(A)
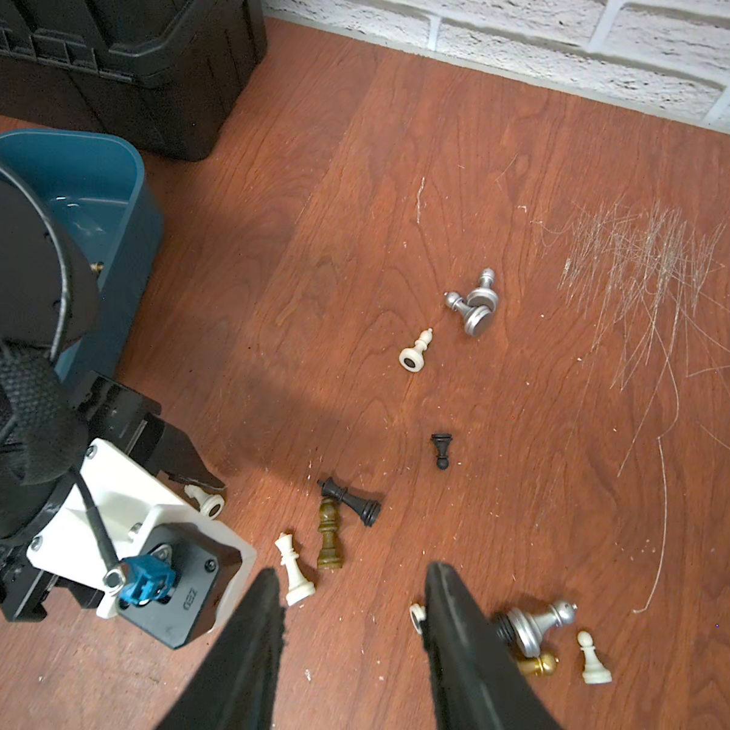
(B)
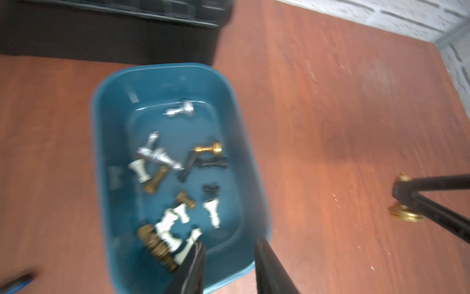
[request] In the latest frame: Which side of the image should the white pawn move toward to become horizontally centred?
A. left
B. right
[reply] B
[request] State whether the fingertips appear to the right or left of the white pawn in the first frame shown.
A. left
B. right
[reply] A
